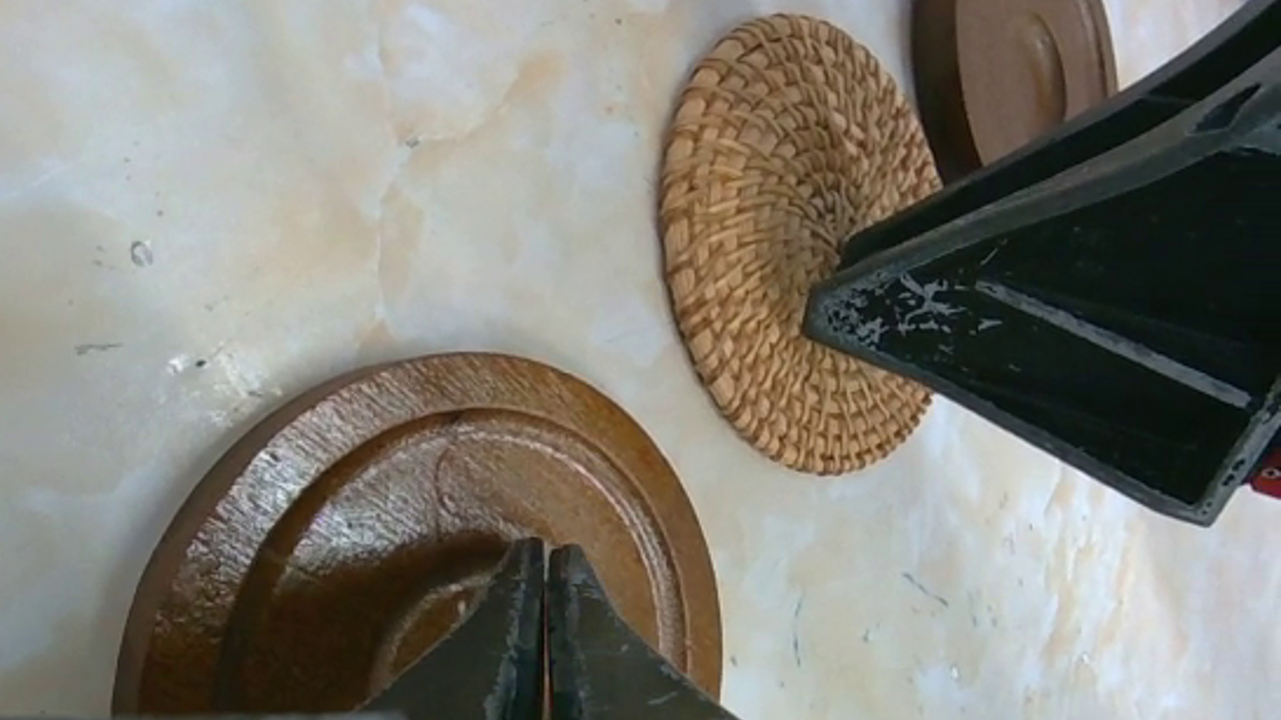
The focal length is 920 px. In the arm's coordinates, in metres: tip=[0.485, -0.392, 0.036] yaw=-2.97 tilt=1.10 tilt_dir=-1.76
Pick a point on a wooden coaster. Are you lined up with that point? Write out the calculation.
Wooden coaster: pixel (346, 531)
Going straight down, the gripper lands at: (500, 566)
Gap right in the image ≈ -0.034 m
Gap up in the image ≈ 0.006 m
Image right, in the arm's axes = (cos(yaw), sin(yaw)) = (cos(-2.97), sin(-2.97)) = (-0.985, -0.171)
Image up, in the arm's axes = (-sin(yaw), cos(yaw)) = (0.171, -0.985)
Move = gap right × image right + gap up × image up = -0.034 × (-0.985, -0.171) + 0.006 × (0.171, -0.985) = (0.035, 0.000) m
New position = tip + move = (0.485, -0.392) + (0.035, 0.000) = (0.520, -0.392) m
Length of the move = √(0.035² + 0.000²) = 0.035 m
Lined up (within 0.02 m)? 0.035 ≥ 0.02, so no
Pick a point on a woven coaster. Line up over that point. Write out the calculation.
Woven coaster: pixel (794, 141)
Going straight down, the gripper lands at: (500, 566)
Gap right in the image ≈ 0.072 m
Gap up in the image ≈ 0.094 m
Image right, in the arm's axes = (cos(yaw), sin(yaw)) = (cos(-2.97), sin(-2.97)) = (-0.985, -0.171)
Image up, in the arm's axes = (-sin(yaw), cos(yaw)) = (0.171, -0.985)
Move = gap right × image right + gap up × image up = 0.072 × (-0.985, -0.171) + 0.094 × (0.171, -0.985) = (-0.055, -0.105) m
New position = tip + move = (0.485, -0.392) + (-0.055, -0.105) = (0.430, -0.497) m
Length of the move = √((-0.055)² + (-0.105)²) = 0.119 m
Lined up to begin with (within 0.02 m)? 0.119 ≥ 0.02, so no
